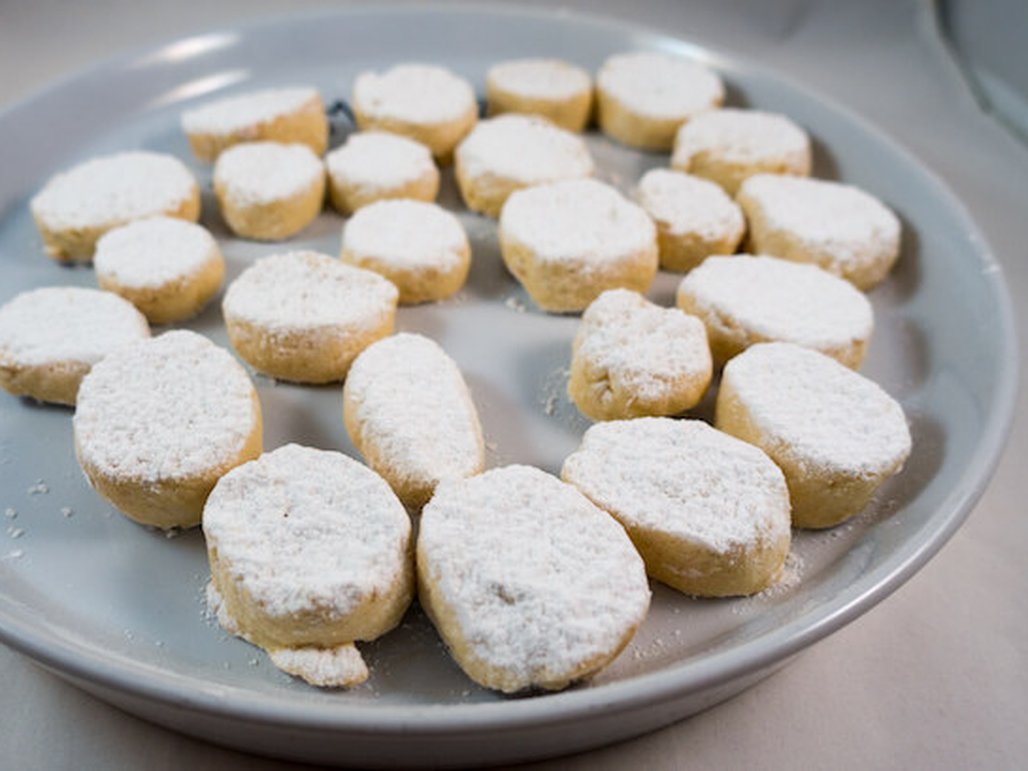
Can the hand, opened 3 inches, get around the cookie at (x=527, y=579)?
Yes.
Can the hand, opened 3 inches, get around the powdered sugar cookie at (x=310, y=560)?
Yes.
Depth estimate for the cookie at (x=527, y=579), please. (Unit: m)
~0.244 metres.
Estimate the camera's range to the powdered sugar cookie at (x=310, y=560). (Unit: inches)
~9.7 inches.
